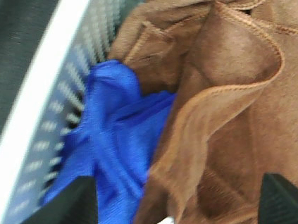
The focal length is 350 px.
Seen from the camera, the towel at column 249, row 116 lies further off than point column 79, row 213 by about 149 mm.
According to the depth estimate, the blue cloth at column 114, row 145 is 221 mm from the camera.
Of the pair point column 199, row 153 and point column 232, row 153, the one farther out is point column 232, row 153.
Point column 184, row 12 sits 245 mm from the camera.
